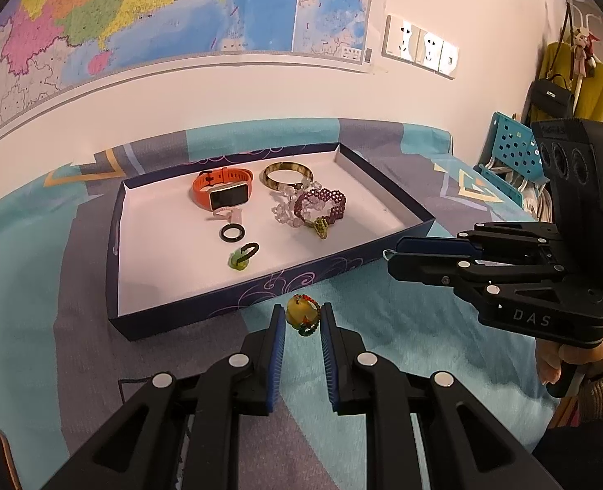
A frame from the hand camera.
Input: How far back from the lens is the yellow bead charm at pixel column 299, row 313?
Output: 4.8 in
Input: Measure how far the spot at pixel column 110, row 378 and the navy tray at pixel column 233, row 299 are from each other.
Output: 4.3 in
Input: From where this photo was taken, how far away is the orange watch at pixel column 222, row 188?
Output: 9.3 in
